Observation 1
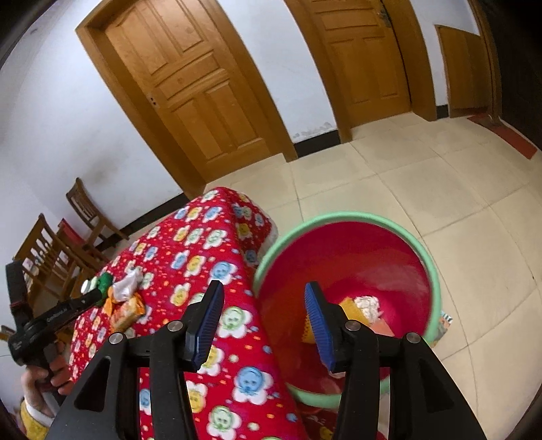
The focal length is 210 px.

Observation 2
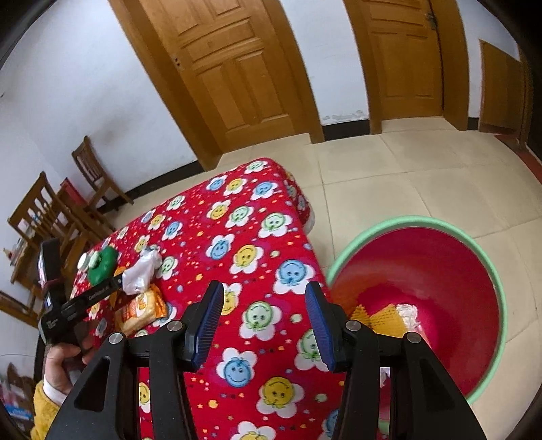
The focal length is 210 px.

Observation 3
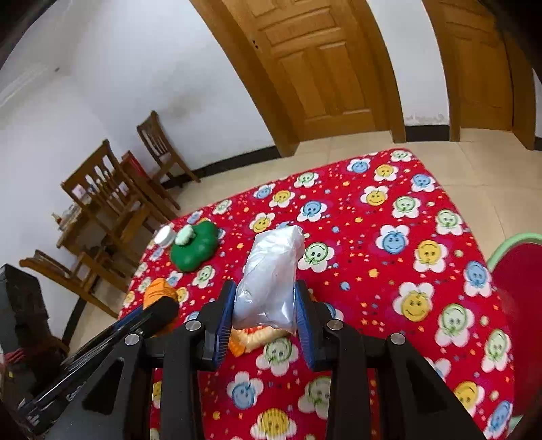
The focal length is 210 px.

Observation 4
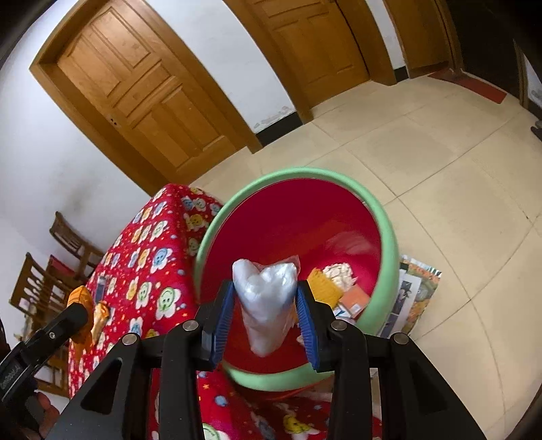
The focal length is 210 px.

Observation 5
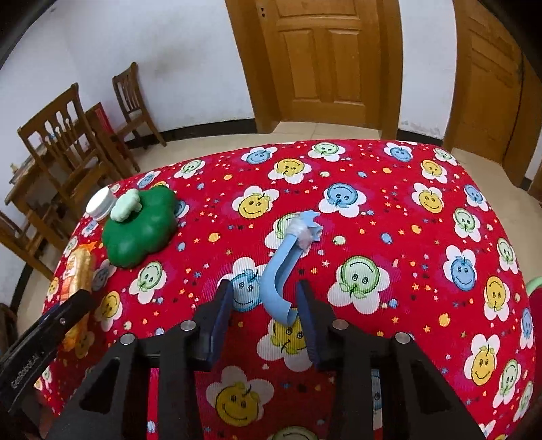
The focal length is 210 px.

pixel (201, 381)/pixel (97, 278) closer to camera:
pixel (201, 381)
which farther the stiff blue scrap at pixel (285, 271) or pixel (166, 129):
pixel (166, 129)
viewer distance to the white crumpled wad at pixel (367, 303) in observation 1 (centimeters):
37
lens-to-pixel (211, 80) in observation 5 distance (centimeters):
117
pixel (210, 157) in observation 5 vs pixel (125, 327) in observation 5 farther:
pixel (210, 157) in observation 5
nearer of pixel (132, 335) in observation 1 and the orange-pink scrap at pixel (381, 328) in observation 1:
pixel (132, 335) in observation 1
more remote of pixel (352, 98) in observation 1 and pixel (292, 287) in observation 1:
pixel (352, 98) in observation 1
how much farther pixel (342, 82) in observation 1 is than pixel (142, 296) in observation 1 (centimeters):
93
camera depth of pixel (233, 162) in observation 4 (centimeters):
158
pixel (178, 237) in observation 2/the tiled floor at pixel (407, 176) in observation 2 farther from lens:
tiled floor at pixel (407, 176) in observation 2
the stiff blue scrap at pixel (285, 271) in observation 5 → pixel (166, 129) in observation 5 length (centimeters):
205
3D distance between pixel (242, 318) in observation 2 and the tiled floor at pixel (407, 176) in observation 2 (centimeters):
115
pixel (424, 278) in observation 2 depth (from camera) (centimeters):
26
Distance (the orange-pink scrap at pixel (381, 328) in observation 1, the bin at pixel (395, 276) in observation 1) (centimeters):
11
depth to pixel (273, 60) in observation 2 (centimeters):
108
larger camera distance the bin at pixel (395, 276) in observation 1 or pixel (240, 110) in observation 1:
pixel (240, 110) in observation 1
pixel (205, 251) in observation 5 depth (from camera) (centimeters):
16
